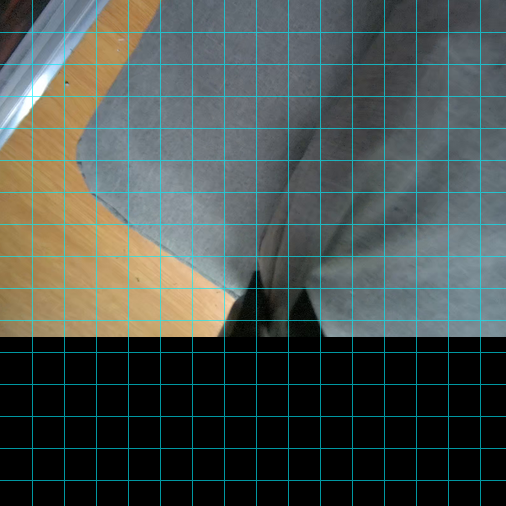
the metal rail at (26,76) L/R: left
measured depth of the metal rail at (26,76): 16.1 centimeters
